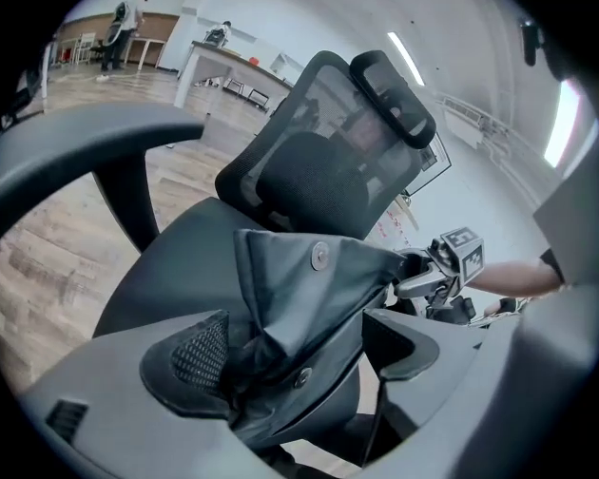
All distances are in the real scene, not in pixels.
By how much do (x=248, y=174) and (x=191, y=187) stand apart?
2.367 feet

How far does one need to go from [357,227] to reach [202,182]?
3.200 feet

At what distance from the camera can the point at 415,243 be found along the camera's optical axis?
2.327 m

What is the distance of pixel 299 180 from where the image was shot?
13.98 inches

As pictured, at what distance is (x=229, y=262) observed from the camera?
0.253 m

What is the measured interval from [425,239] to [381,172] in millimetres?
2787

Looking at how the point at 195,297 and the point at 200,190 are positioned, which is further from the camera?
the point at 200,190

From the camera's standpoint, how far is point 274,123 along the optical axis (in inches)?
11.01

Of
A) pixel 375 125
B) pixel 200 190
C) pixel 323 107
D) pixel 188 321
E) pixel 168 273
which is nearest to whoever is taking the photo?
pixel 188 321

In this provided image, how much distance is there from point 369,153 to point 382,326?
0.458 m

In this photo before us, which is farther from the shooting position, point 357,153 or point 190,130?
point 357,153

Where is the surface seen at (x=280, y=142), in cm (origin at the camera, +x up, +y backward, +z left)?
(23.4, -30.1, 4.6)

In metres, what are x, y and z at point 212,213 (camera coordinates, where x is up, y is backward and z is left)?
(0.058, -0.286, 0.193)

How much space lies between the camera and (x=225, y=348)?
7.9 cm

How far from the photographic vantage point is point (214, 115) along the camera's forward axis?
1355 millimetres

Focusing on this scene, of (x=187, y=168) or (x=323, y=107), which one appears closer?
(x=323, y=107)

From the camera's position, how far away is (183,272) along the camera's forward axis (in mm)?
179

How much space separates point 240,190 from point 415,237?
10.314ft

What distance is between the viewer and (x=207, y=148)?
3.269ft

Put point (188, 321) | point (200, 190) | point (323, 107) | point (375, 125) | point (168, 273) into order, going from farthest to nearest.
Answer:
1. point (200, 190)
2. point (375, 125)
3. point (323, 107)
4. point (168, 273)
5. point (188, 321)

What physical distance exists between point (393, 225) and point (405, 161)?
2496 millimetres

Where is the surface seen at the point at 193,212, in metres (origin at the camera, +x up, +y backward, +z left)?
(0.055, -0.251, 0.217)

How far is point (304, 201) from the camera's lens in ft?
1.272
